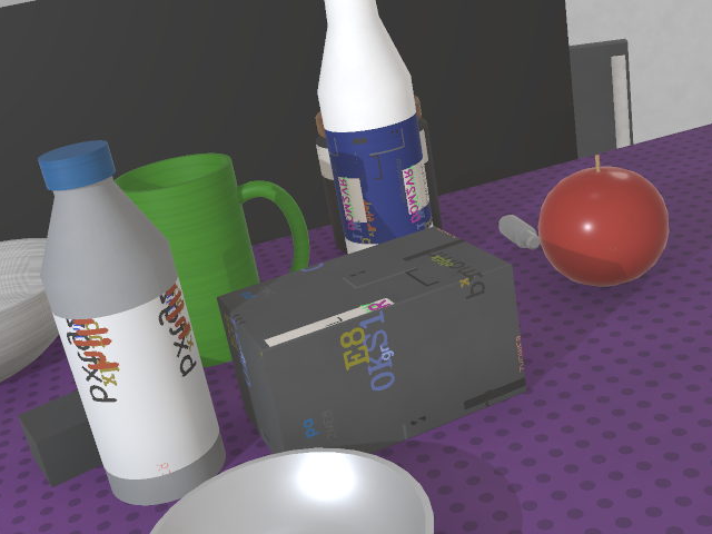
Depth to the plug near <518, 231>, please. (Unit: m) About 0.61 m from the camera.
Tell me the distance from the viewpoint to the box near <376, 344>. (Unit: m) Roughly 0.40 m.
camera to the surface at <145, 208> distance pls
(Unit: m) 0.50 m or so.
Tell me the distance between the camera and the bottle near <126, 333>. (Unit: m) The camera is 0.38 m from the bottle near <126, 333>.
Along the viewing direction, how far away is the surface at <393, 503> in m? It's roughly 0.35 m from the lens.
